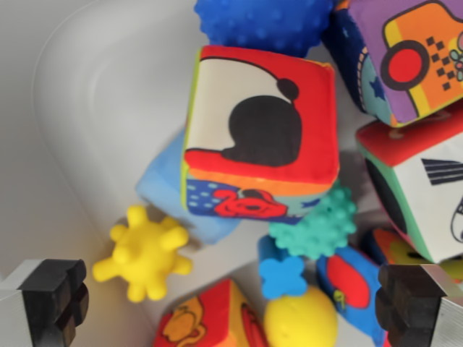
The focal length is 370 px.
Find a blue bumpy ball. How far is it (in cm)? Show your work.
Position in the image: (286, 27)
Endpoints: (200, 28), (325, 28)
Apparent size = 325 - 200 = 125 px
Physical size ~ 7.5 cm
Distance from the camera = focal length * physical size / apparent size = 370 * 7.5 / 125 = 22.2 cm
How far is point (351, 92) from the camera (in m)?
0.265
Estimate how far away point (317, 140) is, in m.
0.189
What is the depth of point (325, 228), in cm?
25.5
